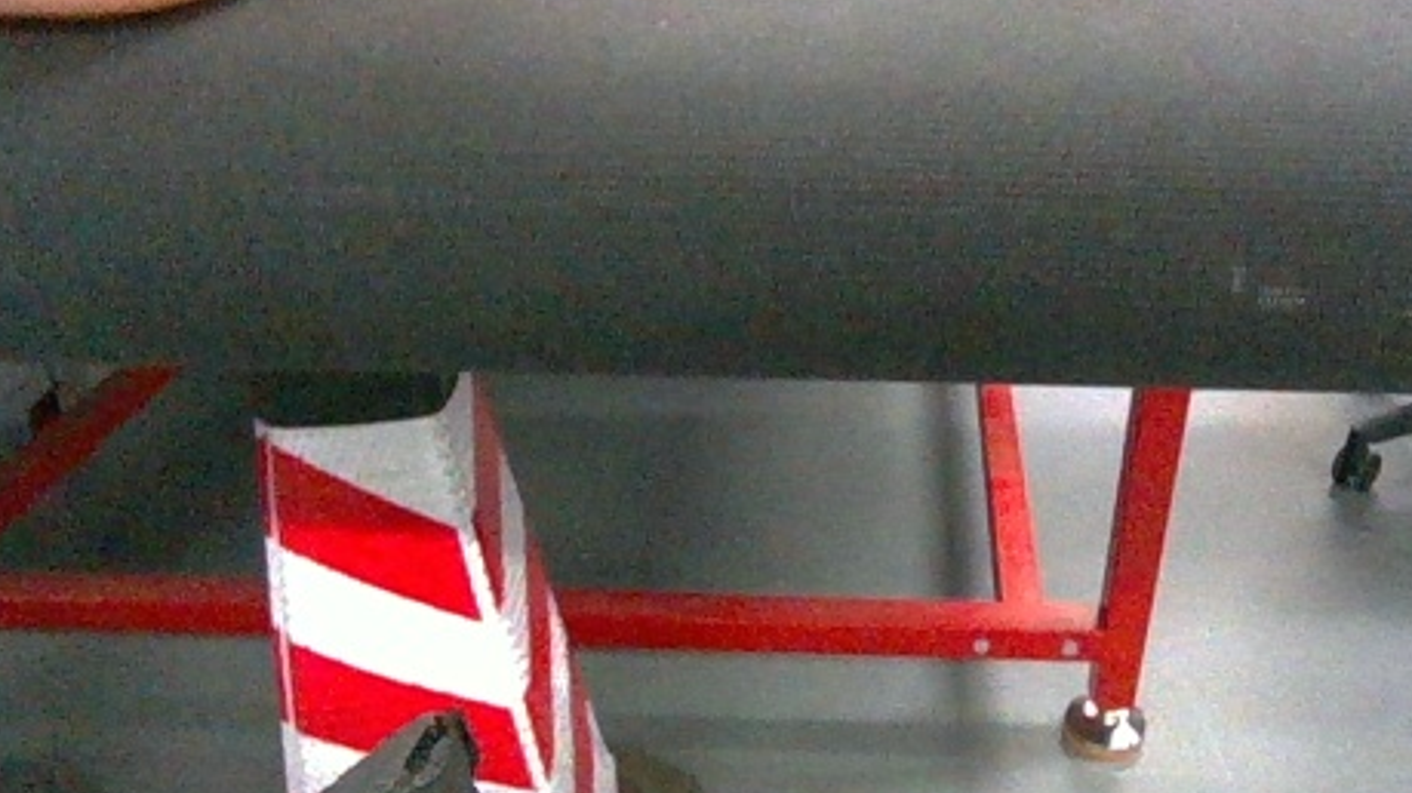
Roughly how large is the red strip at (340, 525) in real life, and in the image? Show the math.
Physical size ≈ 13.0 cm
Endpoints: (266, 491), (473, 586)
Size in pixels = √((473 - 266)² + (586 - 491)²) = 228 px
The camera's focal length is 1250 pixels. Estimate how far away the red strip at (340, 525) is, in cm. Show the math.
Depth = focal length × physical size / size in pixels = 1250 × 13.0 / 228 = 71.3 cm
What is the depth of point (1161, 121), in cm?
28.4
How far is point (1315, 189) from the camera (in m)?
0.285
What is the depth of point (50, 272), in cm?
30.3
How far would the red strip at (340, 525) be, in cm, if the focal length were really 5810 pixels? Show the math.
Depth = focal length × physical size / size in pixels = 5810 × 13.0 / 228 = 331.3 cm
